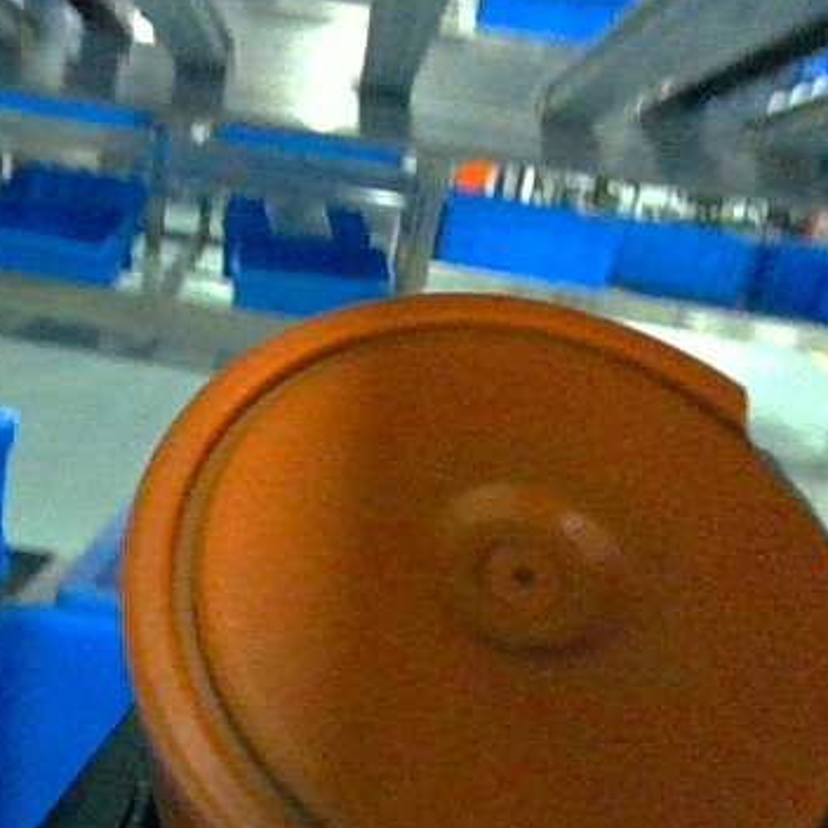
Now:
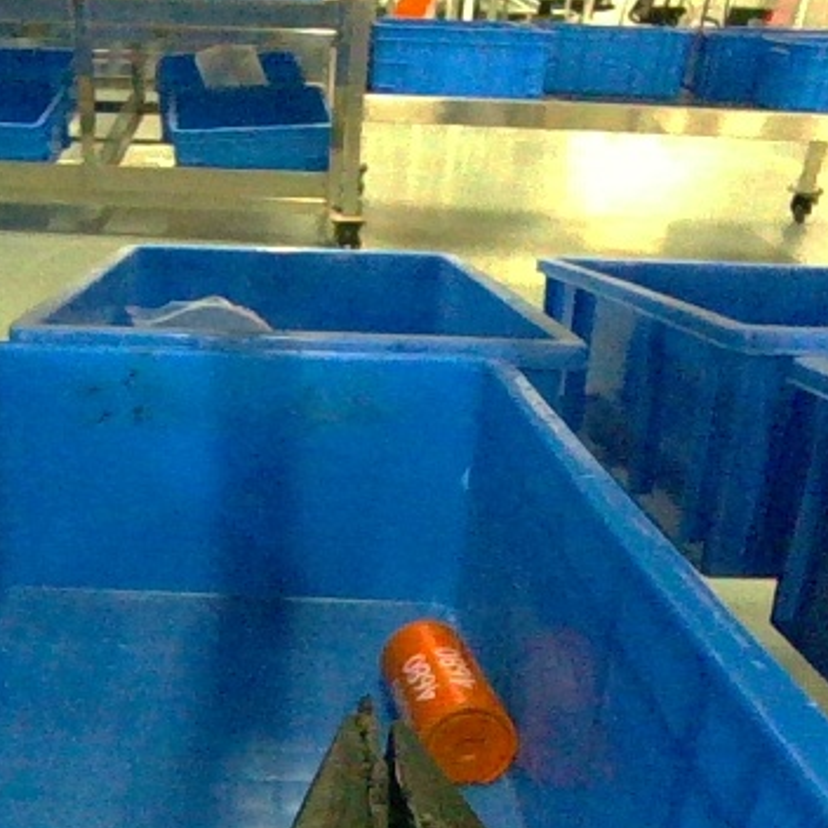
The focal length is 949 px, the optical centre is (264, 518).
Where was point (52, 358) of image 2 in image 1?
[98, 630]
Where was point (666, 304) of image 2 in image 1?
hidden
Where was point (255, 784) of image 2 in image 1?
out of view
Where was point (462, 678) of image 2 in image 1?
out of view
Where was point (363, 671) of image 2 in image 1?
out of view
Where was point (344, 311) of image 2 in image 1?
hidden
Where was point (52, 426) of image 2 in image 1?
[88, 710]
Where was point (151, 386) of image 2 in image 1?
hidden
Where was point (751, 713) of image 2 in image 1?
out of view
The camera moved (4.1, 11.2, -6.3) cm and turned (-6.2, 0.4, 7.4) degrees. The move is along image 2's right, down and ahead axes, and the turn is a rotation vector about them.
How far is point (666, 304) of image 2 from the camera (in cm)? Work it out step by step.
Same point in image 1: hidden, so can't triangulate
Estimated depth ≈ 68.1 cm
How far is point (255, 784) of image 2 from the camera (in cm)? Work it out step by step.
Same point in image 1: out of view, so can't triangulate
Estimated depth ≈ 44.1 cm
